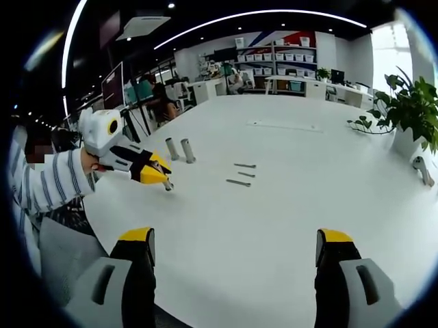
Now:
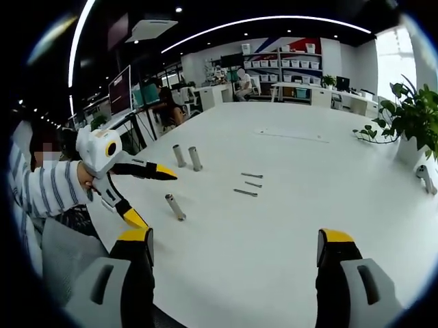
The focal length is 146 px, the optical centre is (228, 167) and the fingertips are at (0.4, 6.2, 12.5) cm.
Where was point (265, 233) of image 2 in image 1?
[259, 224]
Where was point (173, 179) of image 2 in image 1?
[167, 173]
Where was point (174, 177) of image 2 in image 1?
[168, 170]
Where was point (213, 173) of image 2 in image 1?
[207, 165]
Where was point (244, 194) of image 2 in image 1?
[237, 184]
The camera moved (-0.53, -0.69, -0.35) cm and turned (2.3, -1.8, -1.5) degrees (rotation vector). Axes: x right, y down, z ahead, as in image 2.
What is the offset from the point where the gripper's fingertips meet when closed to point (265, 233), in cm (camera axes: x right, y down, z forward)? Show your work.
Same point in image 1: (259, 224)
Lens distortion: small
Corrected for the turn = (259, 224) rotated by (-2.3, 1.8, 1.5) degrees = (263, 232)
Parallax in x = 263 - 265 = -2 px, too small to triangulate
Estimated depth: about 21.3 cm
Right of the camera: about 6.0 cm
Down from the camera: about 10.6 cm
From the fingertips = (right, down, depth) - fingertips = (6.0, 10.6, 21.3) - (0.4, 6.2, 12.5) = (5.6, 4.4, 8.8) cm
Between the fingers? no
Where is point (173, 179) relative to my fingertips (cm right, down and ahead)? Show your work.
Same point in image 1: (167, 173)
Lens distortion: small
Corrected for the turn = (167, 173) rotated by (-2.3, 1.8, 1.5) degrees = (172, 177)
Parallax in y = 177 - 179 = -2 px, too small to triangulate
Estimated depth: about 28.1 cm
Right of the camera: about -11.2 cm
Down from the camera: about 2.4 cm
From the fingertips = (right, down, depth) - fingertips = (-11.2, 2.4, 28.1) - (0.4, 6.2, 12.5) = (-11.6, -3.8, 15.6) cm
Between the fingers? no
